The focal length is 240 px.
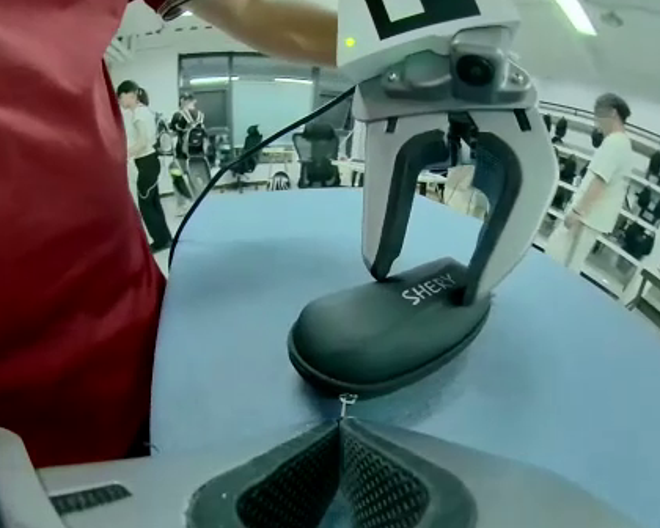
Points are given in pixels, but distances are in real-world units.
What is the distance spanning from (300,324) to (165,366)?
107 mm

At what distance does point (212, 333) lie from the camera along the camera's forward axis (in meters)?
0.170

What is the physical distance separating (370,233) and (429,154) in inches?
2.51

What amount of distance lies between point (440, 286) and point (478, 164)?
86mm

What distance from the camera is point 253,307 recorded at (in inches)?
7.95

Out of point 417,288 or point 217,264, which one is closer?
point 417,288

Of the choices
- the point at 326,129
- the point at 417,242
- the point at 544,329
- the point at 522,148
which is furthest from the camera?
the point at 326,129

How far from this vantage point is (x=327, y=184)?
2717mm

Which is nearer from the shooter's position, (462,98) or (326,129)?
(462,98)

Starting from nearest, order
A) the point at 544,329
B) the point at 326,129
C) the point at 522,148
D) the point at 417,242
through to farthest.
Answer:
the point at 522,148, the point at 544,329, the point at 417,242, the point at 326,129

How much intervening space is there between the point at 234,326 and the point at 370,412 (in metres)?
0.123

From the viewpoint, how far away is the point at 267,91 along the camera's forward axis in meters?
4.229

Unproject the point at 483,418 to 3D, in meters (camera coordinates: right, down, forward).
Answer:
(0.098, 0.096, 0.113)

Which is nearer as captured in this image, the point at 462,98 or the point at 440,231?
the point at 462,98

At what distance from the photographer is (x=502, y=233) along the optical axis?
4.04 inches

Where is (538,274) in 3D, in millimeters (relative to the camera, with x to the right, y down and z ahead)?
(344, 5, 315)

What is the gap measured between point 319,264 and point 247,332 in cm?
12.7

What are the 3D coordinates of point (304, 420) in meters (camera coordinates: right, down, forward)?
(-0.015, 0.085, 0.112)

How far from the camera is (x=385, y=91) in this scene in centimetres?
12.7

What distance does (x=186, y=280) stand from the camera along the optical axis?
0.236m

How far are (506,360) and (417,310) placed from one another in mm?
124

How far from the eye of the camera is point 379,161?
0.135 m

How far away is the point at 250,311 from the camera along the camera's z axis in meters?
0.196
